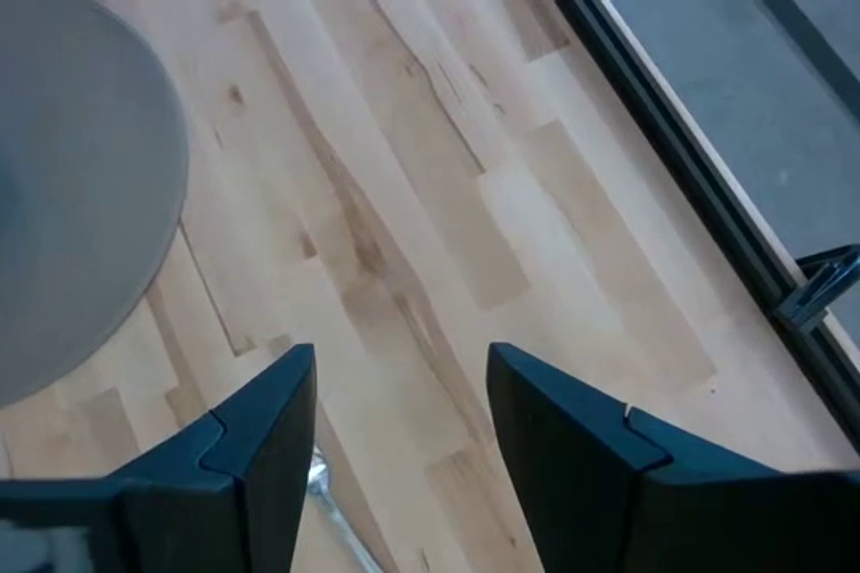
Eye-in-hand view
**What move in the plane at right angles to the fingers makes the tool tip face the shiny metal fork head-on?**
Left by 3.4 cm; down by 21.5 cm

**From this vantage point, how far off is the shiny metal fork?**
35.2 cm

